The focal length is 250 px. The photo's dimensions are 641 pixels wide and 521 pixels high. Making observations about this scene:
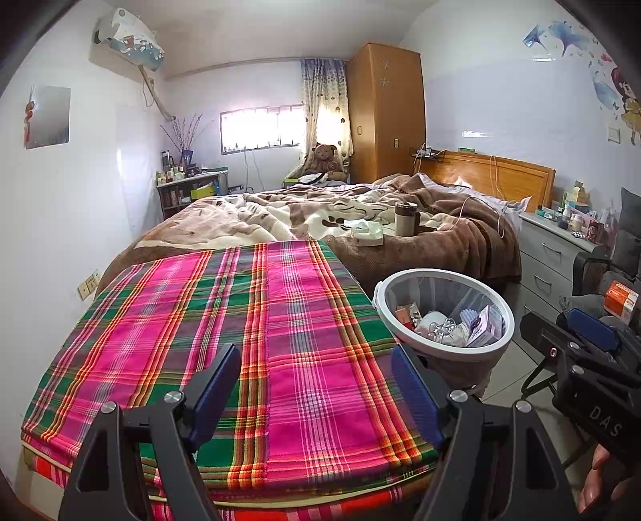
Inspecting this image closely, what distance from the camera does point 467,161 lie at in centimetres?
140.3

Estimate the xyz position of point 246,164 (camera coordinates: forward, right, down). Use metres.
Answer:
(2.539, -0.828, -1.350)

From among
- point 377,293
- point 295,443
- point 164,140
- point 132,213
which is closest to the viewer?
point 295,443

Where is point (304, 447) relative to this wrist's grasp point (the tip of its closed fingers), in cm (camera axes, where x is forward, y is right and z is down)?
(4.6, -1.1, 10.8)

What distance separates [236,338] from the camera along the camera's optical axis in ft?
1.030

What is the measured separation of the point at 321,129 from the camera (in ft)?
7.924

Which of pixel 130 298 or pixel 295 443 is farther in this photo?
pixel 130 298

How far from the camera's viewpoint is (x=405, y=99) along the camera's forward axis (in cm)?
175.3

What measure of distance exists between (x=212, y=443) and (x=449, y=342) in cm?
31.8

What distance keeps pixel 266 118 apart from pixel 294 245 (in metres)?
2.534

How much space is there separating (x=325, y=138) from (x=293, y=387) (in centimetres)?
283.0

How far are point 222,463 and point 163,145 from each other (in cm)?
301.4

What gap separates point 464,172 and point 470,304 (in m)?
1.557

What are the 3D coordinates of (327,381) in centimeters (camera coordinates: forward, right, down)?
(24.7, 1.1, 10.6)

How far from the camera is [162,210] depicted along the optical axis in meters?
2.156

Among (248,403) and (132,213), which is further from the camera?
(132,213)

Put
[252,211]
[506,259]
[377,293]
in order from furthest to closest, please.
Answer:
1. [252,211]
2. [506,259]
3. [377,293]

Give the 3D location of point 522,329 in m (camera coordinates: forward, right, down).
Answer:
(0.113, 0.128, 0.030)

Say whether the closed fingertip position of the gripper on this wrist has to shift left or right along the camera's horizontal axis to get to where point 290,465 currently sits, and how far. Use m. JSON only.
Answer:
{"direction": "left", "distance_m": 0.022}

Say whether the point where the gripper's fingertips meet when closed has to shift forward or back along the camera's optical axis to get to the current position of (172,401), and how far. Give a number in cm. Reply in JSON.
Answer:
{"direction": "back", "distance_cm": 6.7}

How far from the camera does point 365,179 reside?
2.365m

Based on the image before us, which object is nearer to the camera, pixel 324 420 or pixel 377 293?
pixel 324 420

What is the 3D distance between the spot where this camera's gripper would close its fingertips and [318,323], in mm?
209

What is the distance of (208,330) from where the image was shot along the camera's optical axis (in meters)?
0.329

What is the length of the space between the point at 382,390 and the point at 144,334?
0.352 metres

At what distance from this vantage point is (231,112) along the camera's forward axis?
7.205 feet

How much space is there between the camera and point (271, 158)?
8.436 feet
